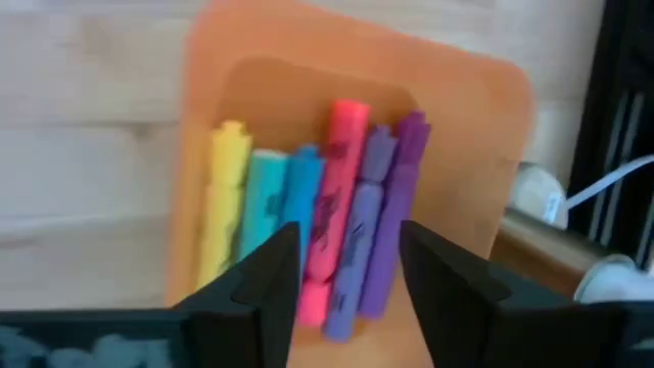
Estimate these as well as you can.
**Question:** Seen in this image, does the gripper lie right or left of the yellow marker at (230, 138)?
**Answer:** right

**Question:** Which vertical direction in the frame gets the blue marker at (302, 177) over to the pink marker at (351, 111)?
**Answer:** up

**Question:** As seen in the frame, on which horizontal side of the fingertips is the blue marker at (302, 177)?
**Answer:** left

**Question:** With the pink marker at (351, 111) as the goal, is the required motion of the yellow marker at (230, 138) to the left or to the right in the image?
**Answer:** right

